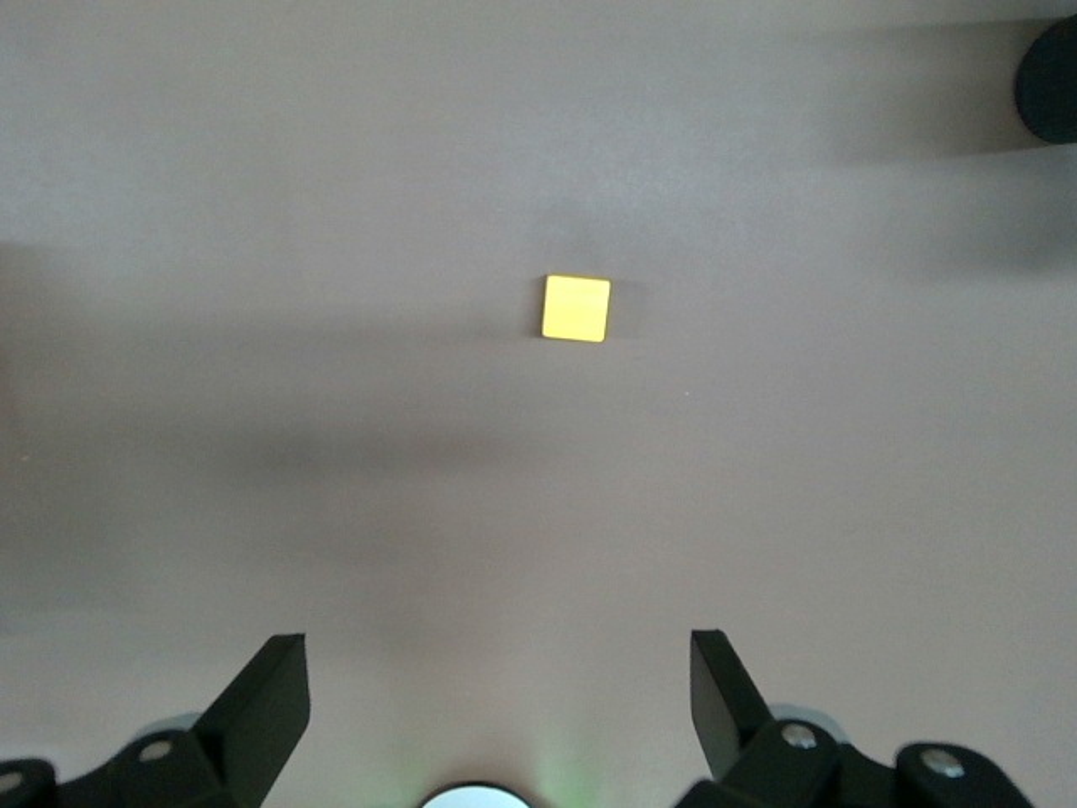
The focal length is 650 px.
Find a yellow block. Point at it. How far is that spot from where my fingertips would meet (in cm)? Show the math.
Where the fingertips would meet: at (499, 643), depth ≈ 16.4 cm
Yellow block: at (578, 302), depth ≈ 52.4 cm
Ahead = object depth - fingertip depth = 52.4 - 16.4 = 36.0 cm
Right of the fingertips ≈ 3.9 cm
Down from the fingertips ≈ -14.4 cm
Straight-line distance = sqrt(ahead^2 + right^2 + down^2) = sqrt(36.0^2 + 3.9^2 + (-14.4)^2) = 39.0 cm
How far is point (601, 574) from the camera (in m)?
0.634
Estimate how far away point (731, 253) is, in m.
0.558
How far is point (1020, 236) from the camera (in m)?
0.555
